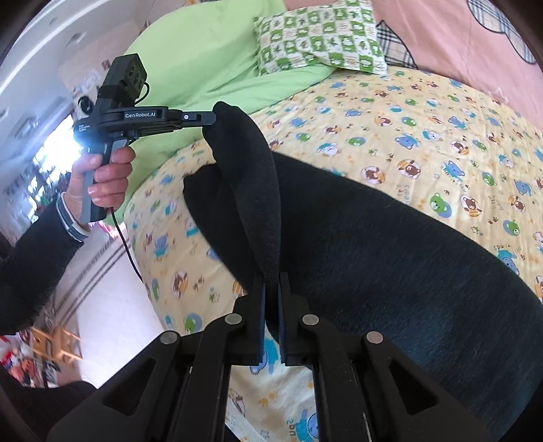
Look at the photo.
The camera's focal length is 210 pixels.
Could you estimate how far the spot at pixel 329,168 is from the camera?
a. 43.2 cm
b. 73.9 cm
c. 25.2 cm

c

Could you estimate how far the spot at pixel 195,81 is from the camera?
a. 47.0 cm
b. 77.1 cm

a

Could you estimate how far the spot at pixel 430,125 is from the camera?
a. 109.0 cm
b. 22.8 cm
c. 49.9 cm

b

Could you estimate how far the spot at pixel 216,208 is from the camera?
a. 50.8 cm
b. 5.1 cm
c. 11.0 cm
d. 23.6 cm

d

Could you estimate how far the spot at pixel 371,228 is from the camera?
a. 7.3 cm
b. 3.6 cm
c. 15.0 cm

c

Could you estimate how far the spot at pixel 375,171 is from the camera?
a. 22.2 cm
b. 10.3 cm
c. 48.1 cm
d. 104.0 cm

a

